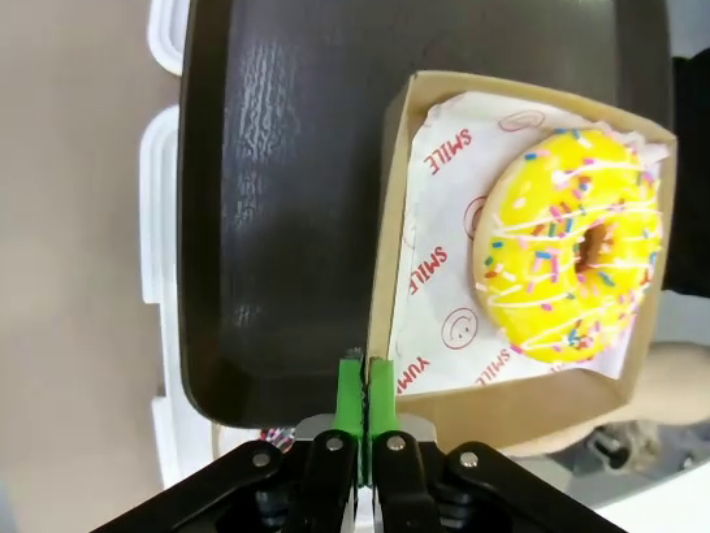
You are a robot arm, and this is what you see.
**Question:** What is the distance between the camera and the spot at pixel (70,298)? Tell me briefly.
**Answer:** The camera is 16.2 in from the spot at pixel (70,298).

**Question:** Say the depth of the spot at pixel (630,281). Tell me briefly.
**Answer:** Its depth is about 6.6 in.

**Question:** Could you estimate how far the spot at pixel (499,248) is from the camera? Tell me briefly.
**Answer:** About 6.1 in from the camera.

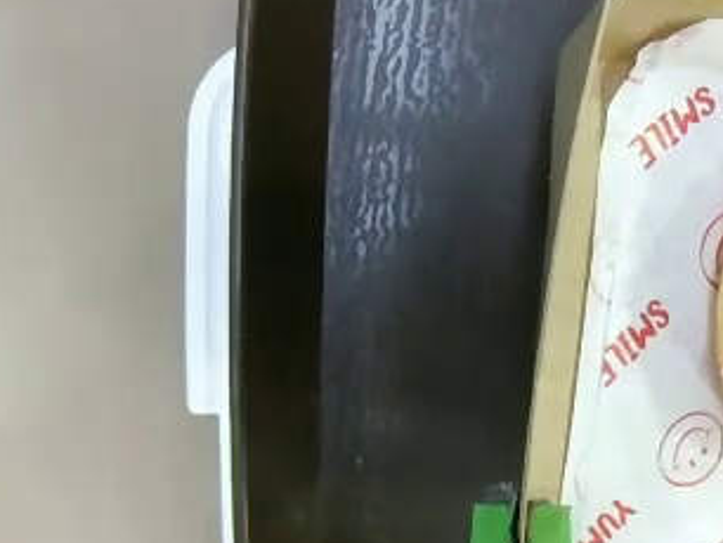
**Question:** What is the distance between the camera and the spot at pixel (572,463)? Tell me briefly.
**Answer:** The camera is 6.4 in from the spot at pixel (572,463).

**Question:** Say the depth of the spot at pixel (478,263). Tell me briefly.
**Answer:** Its depth is about 8.2 in.

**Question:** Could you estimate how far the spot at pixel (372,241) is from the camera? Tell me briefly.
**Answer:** About 8.1 in from the camera.

